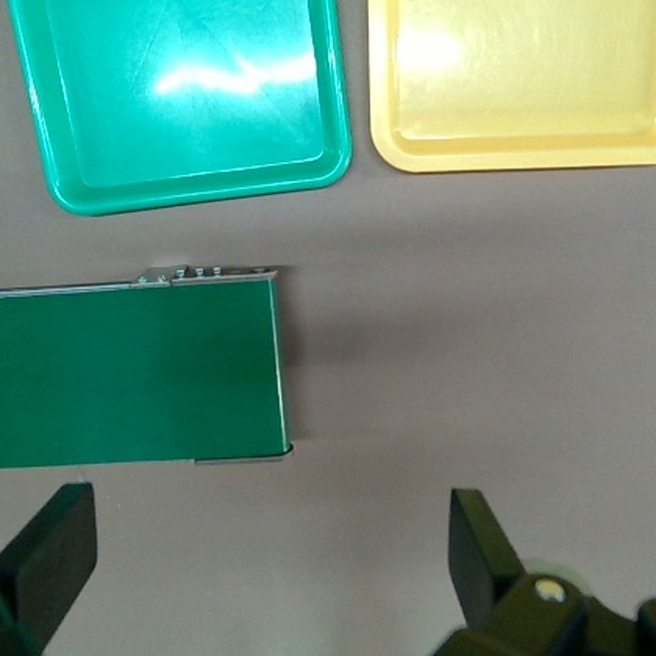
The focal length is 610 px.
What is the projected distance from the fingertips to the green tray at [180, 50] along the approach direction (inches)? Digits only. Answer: 14.1
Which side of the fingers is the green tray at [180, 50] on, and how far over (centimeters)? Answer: left: 9.9
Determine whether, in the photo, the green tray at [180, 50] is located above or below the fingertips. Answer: above
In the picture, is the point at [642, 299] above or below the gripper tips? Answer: above
